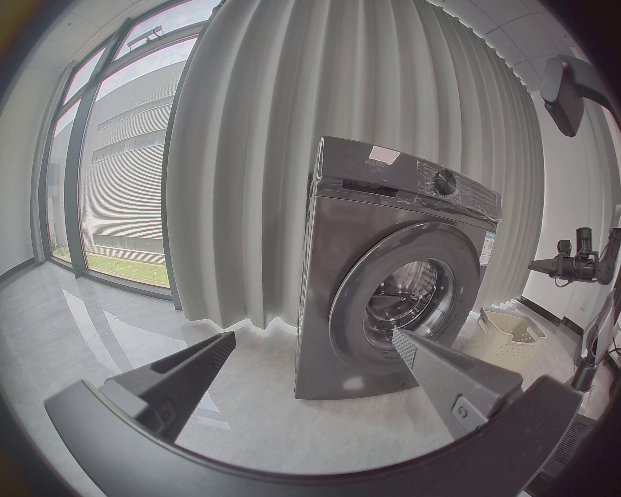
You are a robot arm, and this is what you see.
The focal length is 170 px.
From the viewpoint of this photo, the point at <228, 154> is 24.2 in away.
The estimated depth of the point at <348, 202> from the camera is 12.7 in.
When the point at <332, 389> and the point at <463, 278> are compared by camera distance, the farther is the point at <332, 389>.
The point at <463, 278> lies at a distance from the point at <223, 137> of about 39.6 in.
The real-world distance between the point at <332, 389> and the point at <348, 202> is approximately 24.1 in.
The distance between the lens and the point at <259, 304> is 32.0 in.
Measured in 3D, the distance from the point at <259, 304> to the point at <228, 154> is 28.3 in.
